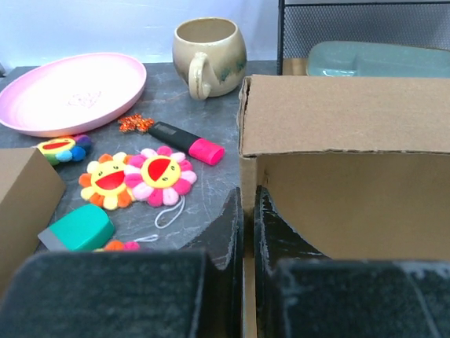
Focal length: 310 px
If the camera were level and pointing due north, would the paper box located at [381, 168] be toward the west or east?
east
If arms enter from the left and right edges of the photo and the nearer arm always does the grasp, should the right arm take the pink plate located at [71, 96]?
no
